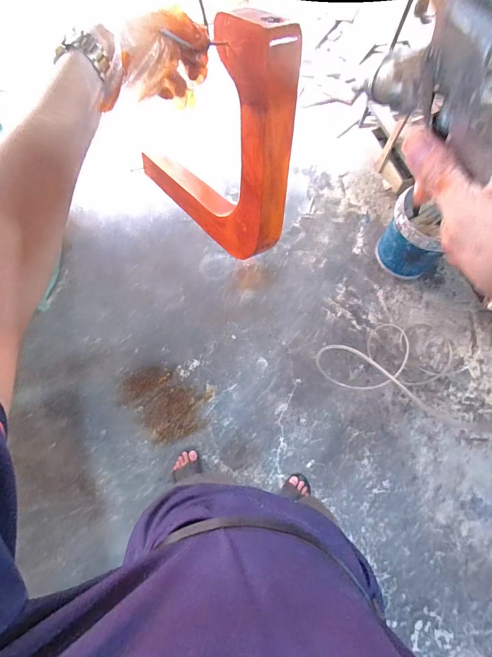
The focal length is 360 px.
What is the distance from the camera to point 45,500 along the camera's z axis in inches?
49.80

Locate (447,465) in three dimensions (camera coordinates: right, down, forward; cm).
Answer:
(73.2, 49.8, 132.8)

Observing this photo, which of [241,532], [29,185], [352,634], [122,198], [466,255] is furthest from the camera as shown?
[122,198]

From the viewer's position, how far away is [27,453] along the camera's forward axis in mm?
1299

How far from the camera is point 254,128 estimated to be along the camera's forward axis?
43.5cm

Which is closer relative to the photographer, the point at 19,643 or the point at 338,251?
the point at 19,643

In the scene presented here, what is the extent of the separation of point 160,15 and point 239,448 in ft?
4.12

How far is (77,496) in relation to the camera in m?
1.28

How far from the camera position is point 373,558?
4.007 feet

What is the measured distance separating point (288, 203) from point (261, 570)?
157.3cm

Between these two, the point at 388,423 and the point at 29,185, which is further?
the point at 388,423

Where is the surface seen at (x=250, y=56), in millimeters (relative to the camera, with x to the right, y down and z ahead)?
(5, -291, 391)

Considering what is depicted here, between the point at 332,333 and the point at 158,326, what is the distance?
2.324 feet

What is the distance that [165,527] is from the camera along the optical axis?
1.536ft

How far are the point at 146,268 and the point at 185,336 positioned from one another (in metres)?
0.35

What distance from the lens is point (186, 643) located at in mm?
239

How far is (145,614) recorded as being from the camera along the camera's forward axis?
25.9 cm

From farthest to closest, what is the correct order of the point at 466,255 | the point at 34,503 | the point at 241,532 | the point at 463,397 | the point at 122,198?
the point at 122,198, the point at 463,397, the point at 34,503, the point at 241,532, the point at 466,255

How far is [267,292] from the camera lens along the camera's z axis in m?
1.55

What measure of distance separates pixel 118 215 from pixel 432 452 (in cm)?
157.2

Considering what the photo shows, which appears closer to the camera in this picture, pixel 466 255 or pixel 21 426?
pixel 466 255

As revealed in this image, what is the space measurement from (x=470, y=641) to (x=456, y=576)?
0.17m

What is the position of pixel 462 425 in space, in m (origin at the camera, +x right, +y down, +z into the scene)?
(0.803, 0.357, 1.354)
